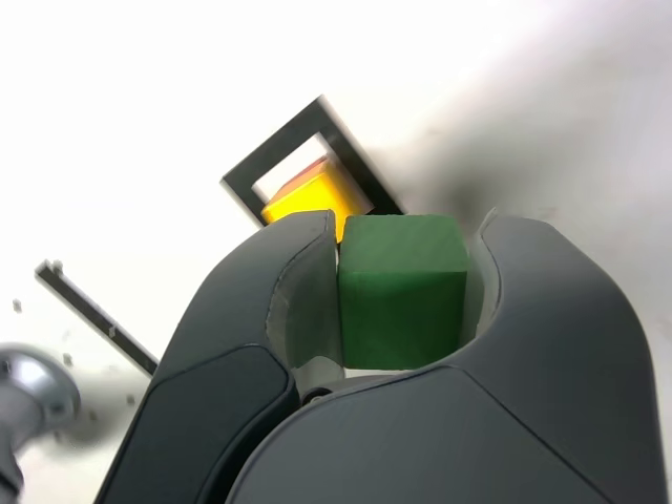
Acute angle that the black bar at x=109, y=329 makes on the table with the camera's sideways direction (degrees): 53°
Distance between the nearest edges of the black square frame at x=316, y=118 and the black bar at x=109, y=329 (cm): 17 centimetres
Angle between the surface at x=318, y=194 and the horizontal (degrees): 6°
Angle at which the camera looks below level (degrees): 67°
